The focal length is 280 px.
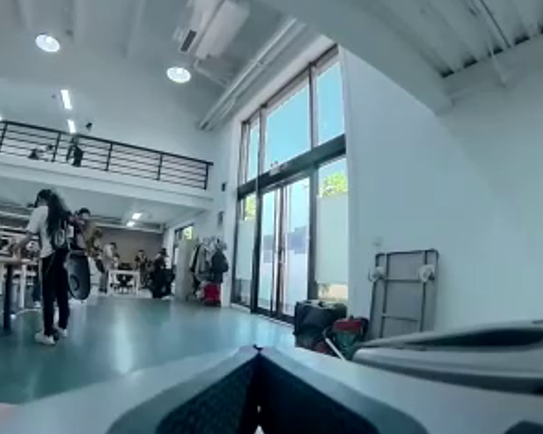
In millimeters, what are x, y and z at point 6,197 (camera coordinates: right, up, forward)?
(-4959, 336, 3927)

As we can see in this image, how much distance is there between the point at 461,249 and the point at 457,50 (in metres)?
1.58

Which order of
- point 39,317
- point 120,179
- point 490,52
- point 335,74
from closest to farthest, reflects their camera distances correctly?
point 490,52 → point 39,317 → point 335,74 → point 120,179

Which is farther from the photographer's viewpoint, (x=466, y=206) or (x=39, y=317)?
(x=39, y=317)

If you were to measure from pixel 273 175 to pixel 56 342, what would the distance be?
3.69 m

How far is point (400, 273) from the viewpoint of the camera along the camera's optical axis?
235.6 centimetres

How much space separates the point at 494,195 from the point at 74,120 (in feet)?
19.53

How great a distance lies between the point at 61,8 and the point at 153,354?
4.97 m

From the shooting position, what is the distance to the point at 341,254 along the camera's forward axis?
330.5 centimetres

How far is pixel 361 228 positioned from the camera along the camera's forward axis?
2.82 metres

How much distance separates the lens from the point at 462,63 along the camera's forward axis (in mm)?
1920

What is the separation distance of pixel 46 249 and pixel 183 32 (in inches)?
145.98

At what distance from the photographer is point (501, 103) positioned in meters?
1.79

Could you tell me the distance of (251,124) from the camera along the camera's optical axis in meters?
5.38

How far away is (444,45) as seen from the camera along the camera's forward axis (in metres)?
1.76

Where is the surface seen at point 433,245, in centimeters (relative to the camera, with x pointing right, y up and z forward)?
(136.5, -24.5, 216.9)

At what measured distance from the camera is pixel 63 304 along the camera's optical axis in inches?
85.64

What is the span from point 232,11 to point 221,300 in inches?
189.15

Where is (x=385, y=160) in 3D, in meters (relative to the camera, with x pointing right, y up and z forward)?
(1.164, 0.566, 2.695)

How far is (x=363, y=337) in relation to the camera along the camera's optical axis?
2.47m

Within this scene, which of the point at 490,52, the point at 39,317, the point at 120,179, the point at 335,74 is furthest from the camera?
the point at 120,179

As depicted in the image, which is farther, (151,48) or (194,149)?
(194,149)

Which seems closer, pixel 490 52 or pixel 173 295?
pixel 490 52
